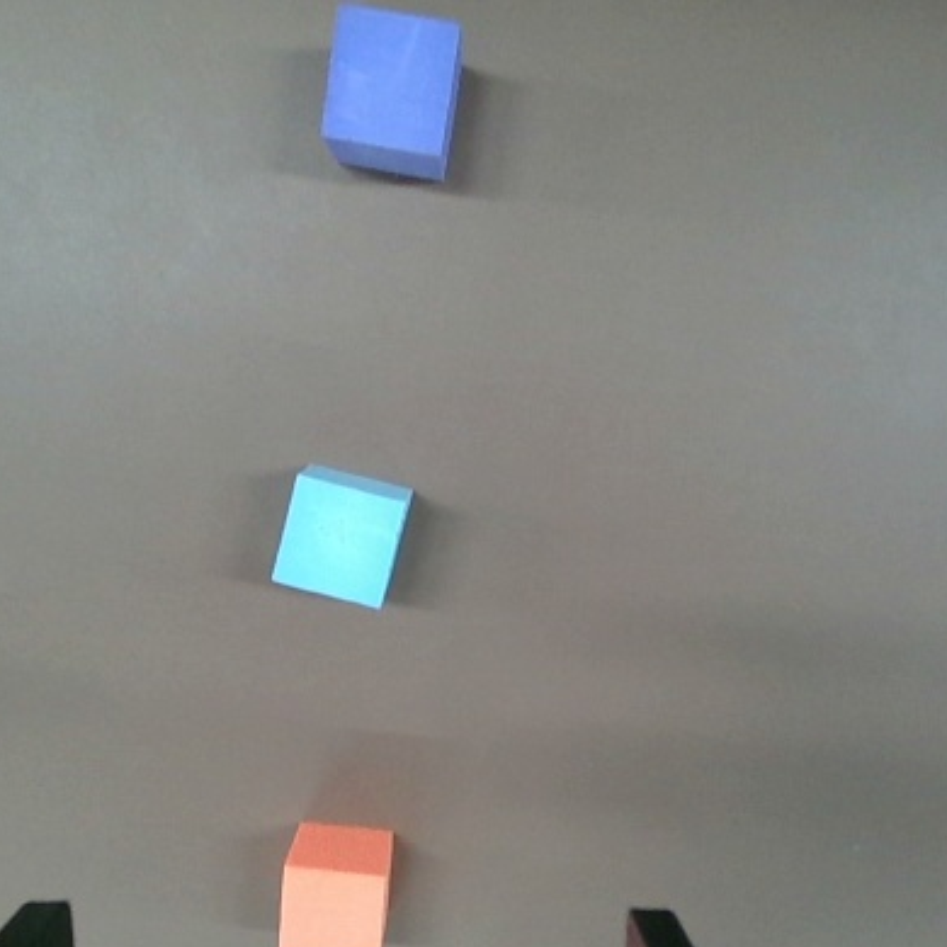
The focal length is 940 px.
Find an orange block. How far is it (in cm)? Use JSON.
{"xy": [338, 897], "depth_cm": 54.5}
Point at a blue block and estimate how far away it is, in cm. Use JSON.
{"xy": [346, 537], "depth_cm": 49.9}
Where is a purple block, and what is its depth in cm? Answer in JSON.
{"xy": [394, 91], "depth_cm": 45.2}
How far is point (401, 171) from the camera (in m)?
0.503
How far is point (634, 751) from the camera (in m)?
0.581
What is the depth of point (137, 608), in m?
0.573
